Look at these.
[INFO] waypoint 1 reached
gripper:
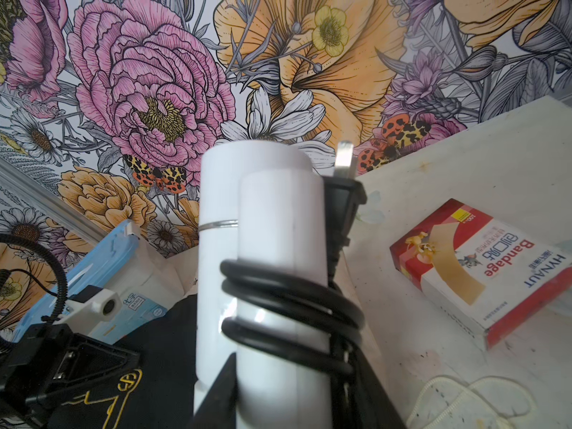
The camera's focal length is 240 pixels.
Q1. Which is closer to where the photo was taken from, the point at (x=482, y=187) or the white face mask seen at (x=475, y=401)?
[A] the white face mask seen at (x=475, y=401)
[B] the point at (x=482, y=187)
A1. A

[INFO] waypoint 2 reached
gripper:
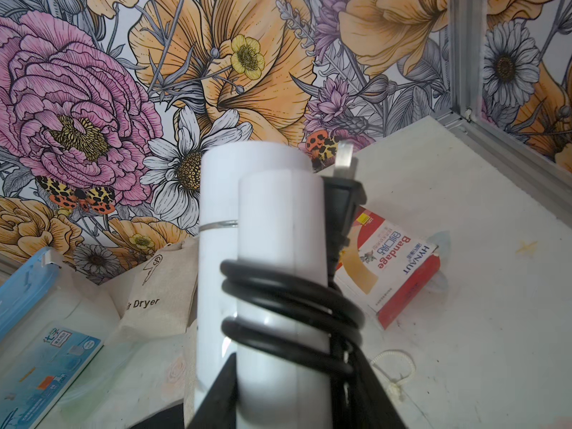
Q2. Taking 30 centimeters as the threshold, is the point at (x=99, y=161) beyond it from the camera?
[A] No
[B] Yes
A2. B

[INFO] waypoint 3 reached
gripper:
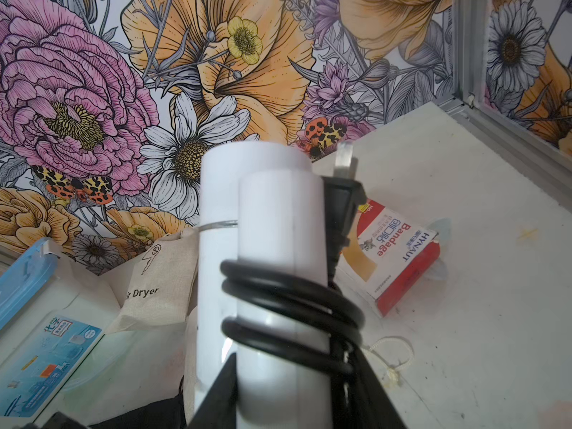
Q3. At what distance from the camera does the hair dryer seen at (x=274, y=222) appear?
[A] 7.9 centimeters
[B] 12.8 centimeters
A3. A

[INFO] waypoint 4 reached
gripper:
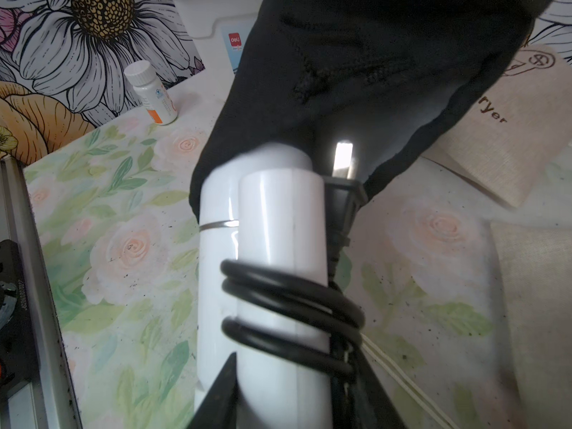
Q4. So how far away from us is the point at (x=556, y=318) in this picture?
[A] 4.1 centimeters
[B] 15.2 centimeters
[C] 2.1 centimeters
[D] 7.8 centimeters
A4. B

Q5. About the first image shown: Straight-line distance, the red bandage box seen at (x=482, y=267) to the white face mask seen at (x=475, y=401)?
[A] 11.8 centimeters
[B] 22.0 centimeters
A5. A

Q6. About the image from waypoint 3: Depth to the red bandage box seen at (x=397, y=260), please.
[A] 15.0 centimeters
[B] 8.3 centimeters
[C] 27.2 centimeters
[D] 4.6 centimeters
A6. C

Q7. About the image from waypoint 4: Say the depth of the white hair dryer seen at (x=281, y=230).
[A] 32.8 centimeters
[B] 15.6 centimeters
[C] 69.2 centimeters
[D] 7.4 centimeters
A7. D

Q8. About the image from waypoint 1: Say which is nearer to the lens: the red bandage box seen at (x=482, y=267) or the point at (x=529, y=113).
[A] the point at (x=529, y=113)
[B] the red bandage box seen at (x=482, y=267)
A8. B

